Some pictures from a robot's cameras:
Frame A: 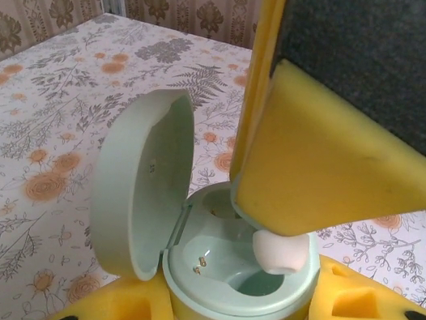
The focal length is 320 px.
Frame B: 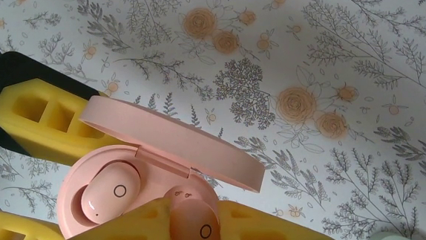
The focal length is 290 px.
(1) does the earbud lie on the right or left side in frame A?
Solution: right
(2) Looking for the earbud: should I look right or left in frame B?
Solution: left
